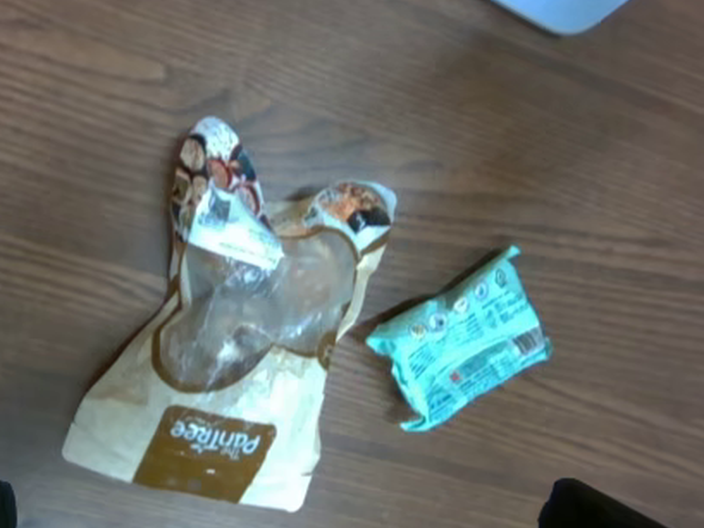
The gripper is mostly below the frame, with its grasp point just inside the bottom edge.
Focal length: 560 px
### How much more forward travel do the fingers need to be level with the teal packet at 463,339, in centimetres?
23.5 cm.

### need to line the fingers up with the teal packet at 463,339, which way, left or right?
The teal packet at 463,339? right.

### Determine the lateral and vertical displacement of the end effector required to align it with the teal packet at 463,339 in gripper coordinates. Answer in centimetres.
Move 12.0 cm to the right and 10.1 cm down.

